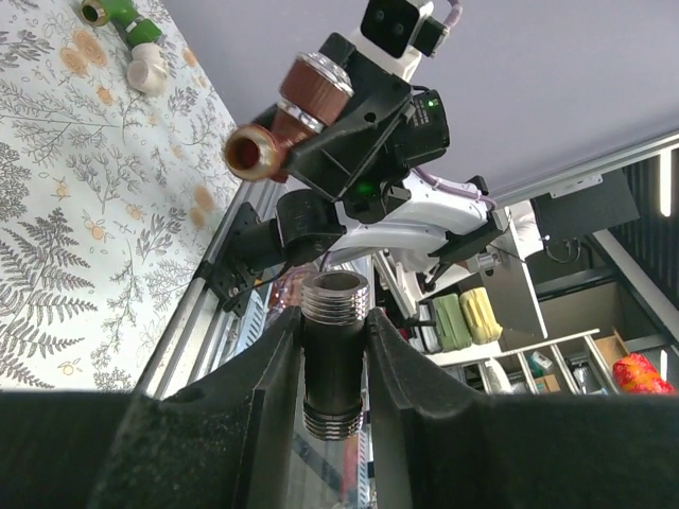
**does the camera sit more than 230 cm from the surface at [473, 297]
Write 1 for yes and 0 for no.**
1

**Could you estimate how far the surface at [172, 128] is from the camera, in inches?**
21.0 in

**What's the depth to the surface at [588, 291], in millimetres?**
4887 mm

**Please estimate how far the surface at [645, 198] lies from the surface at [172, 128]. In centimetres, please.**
486.1 cm

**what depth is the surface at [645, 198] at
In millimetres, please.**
4099 mm

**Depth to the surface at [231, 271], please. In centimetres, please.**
53.5 cm

